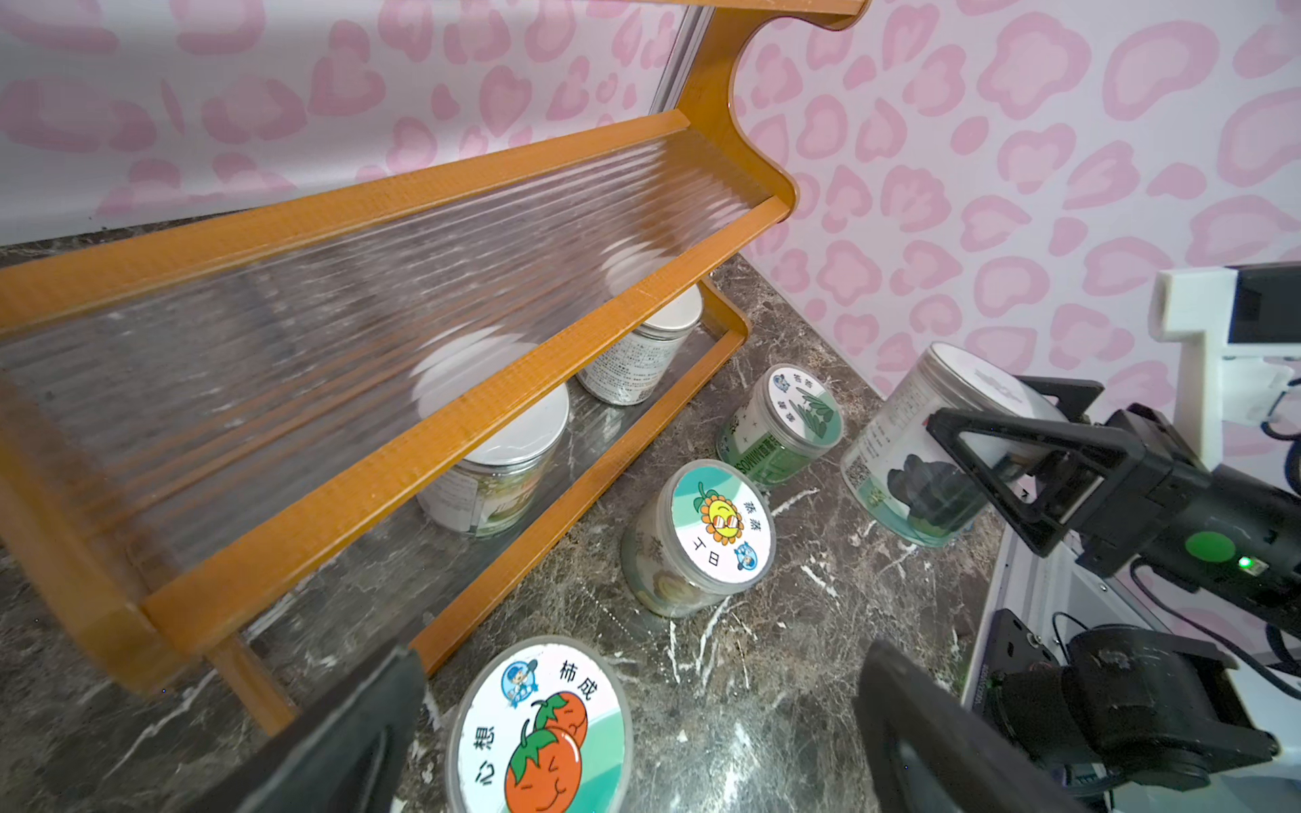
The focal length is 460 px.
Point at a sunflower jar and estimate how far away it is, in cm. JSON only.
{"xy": [698, 540], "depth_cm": 28.8}
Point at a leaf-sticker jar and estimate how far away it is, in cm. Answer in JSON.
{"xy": [788, 425], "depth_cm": 37.6}
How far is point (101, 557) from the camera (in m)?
0.12
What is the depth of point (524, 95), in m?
0.54
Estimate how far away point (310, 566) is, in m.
0.14
